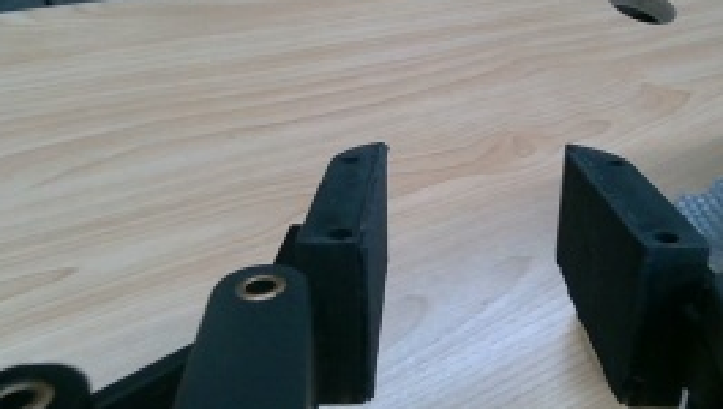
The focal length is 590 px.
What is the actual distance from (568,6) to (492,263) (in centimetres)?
22.6

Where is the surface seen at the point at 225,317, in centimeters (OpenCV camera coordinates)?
(-1.5, 1.2, 6.8)

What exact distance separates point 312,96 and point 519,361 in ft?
0.541

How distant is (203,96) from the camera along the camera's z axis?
29.8 cm

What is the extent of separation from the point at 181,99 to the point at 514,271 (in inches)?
7.02

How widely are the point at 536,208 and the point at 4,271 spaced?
21.4cm

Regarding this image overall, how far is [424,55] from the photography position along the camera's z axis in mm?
333

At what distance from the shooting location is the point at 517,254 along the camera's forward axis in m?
0.250

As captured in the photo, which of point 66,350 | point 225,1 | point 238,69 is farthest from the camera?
point 225,1

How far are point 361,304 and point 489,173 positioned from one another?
20.9cm

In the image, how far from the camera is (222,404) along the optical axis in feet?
0.189

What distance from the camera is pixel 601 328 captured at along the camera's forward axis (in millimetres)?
85

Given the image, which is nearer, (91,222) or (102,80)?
(91,222)

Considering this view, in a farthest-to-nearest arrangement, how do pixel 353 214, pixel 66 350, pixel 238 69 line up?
pixel 238 69, pixel 66 350, pixel 353 214

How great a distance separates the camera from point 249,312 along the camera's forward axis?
6.9 cm

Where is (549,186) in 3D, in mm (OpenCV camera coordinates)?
(90, -8, 276)

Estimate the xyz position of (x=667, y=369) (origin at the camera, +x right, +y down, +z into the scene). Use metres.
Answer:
(0.040, 0.022, 0.075)

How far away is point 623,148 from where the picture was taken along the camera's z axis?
0.298m

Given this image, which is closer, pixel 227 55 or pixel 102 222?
pixel 102 222

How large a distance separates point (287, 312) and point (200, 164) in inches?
8.37

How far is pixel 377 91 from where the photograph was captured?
311 millimetres

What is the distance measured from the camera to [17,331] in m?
0.216

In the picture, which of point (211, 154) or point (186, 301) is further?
point (211, 154)
